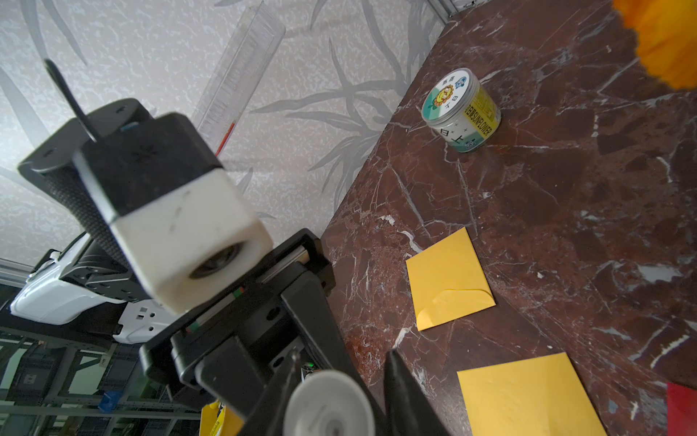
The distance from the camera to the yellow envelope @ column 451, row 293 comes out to 33 cm.
